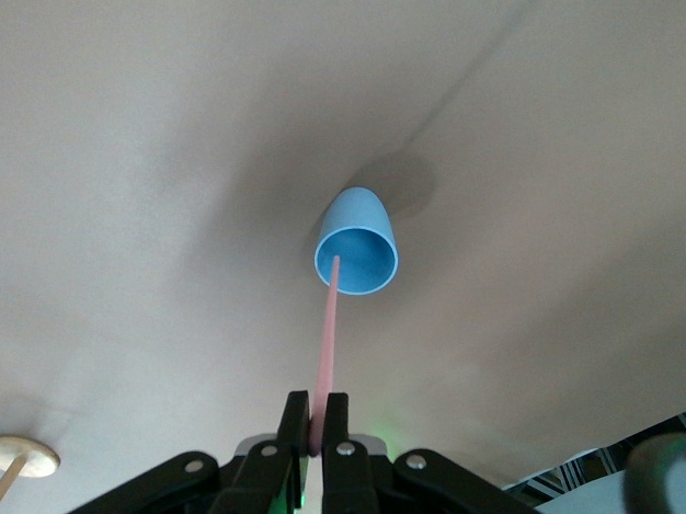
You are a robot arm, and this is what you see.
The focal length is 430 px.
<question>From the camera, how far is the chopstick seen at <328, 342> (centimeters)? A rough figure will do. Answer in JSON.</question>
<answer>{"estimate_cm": 20}</answer>
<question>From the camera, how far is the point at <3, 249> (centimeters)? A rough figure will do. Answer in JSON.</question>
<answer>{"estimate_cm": 51}</answer>
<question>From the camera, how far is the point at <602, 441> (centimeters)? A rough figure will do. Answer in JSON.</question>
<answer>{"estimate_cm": 72}</answer>
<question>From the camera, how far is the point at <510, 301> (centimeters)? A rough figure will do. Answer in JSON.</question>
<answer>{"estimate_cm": 55}</answer>
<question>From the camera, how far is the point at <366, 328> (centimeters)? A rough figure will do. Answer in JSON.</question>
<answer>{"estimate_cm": 58}</answer>
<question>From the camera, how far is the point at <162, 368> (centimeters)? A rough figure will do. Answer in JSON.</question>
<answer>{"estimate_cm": 63}</answer>
